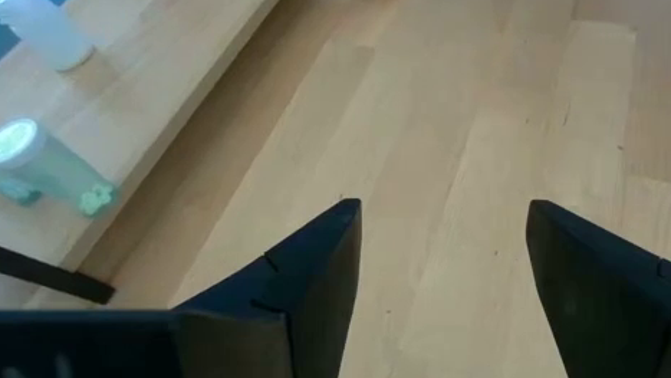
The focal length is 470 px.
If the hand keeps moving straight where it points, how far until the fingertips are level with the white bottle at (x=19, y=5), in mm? 229 millimetres
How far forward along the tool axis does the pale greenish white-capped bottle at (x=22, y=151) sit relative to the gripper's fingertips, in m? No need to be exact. 0.11 metres
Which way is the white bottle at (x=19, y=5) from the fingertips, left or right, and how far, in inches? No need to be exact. 11 inches to the left
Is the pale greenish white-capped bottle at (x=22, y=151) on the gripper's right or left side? left
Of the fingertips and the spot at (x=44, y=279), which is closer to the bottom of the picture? the spot at (x=44, y=279)
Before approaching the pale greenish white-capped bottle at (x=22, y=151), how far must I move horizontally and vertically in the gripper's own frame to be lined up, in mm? 192 millimetres to the left, 22 millimetres down
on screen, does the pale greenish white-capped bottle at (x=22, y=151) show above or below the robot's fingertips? above
